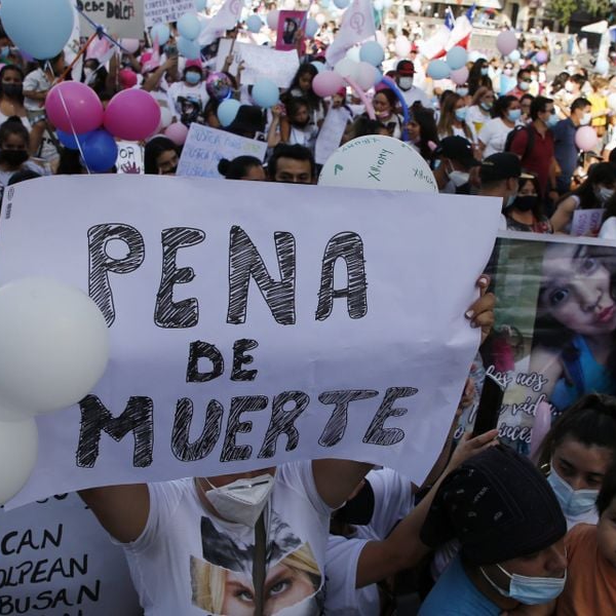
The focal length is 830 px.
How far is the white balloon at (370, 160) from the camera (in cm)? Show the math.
Endpoints: (318, 178), (437, 186)
Actual span ~ 36.0 cm
Span in the image = sqrt((437 - 318)**2 + (186 - 178)**2) = 119 px
Depth = focal length * actual span / span in the image = 830 * 36.0 / 119 = 251.1 cm
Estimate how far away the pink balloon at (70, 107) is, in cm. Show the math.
Endpoints: (44, 107), (103, 107)
Actual span ~ 30.2 cm
Span in the image = 103 - 44 = 59 px
Depth = focal length * actual span / span in the image = 830 * 30.2 / 59 = 424.8 cm
